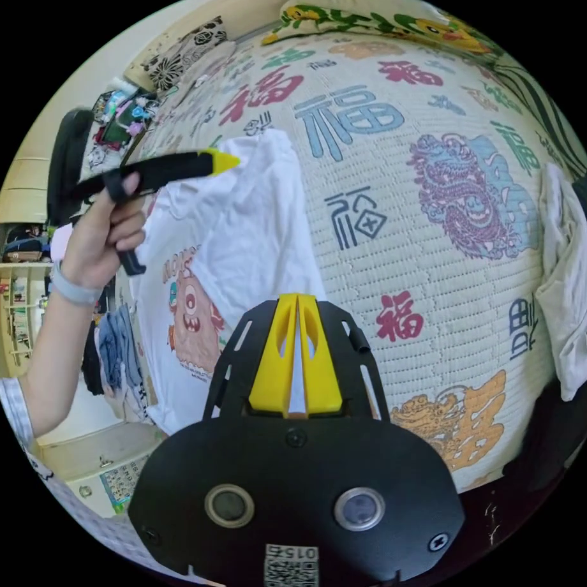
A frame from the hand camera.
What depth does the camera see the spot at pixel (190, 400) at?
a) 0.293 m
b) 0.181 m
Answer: a
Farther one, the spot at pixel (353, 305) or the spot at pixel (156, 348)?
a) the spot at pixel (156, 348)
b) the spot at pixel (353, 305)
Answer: a
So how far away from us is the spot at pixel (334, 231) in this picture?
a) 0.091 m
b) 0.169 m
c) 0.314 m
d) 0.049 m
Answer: b
